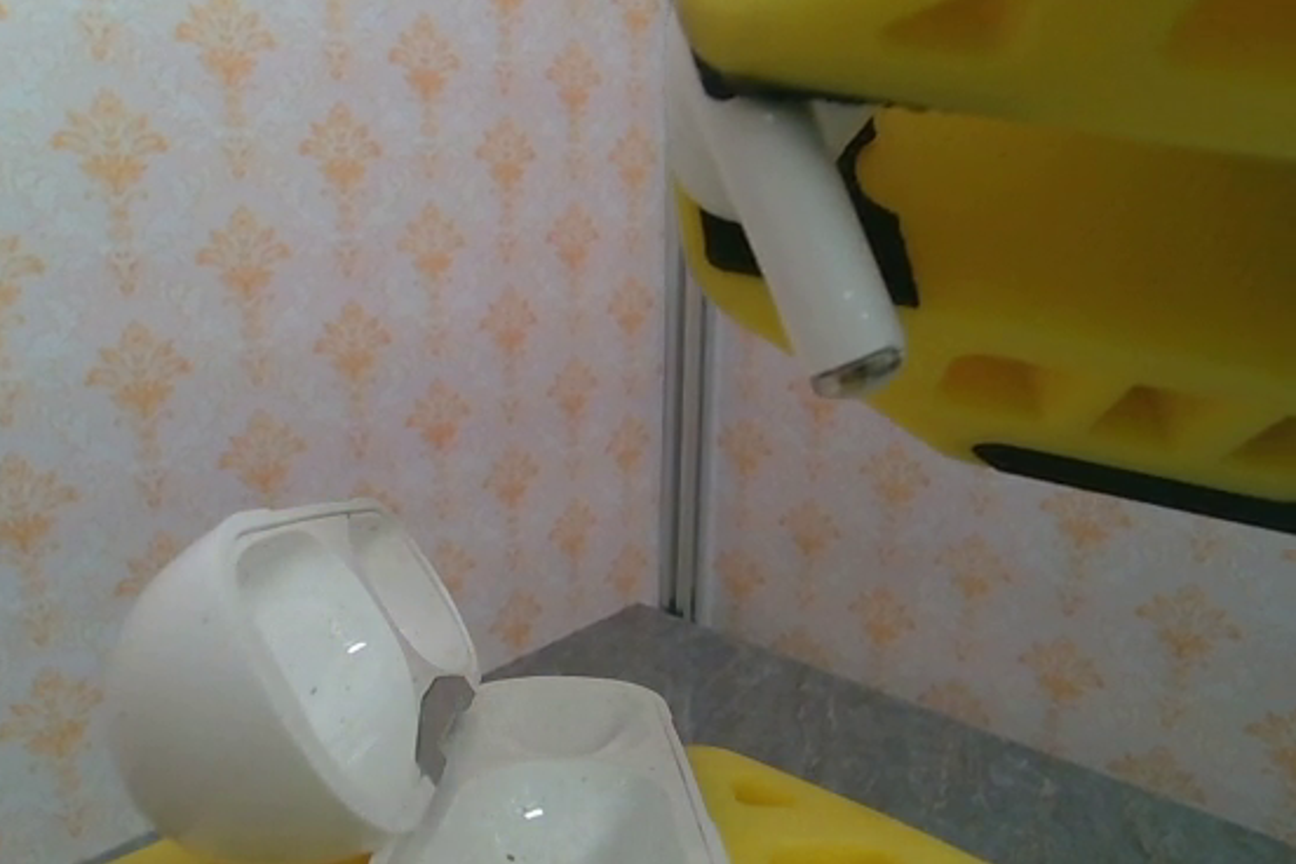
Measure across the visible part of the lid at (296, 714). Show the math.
Real span ≈ 2.4 cm
Opposite edges: (274, 512), (312, 862)
Apparent span = √((312 − 274)² + (862 − 512)²) = 352 px
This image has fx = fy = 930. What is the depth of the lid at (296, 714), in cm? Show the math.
Depth = focal length × real span / apparent span = 930 × 2.4 / 352 = 6.3 cm
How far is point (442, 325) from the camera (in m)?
0.67
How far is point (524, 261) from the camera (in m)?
0.71
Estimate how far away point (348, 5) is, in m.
0.57
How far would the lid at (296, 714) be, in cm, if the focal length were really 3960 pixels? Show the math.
Depth = focal length × real span / apparent span = 3960 × 2.4 / 352 = 27.0 cm
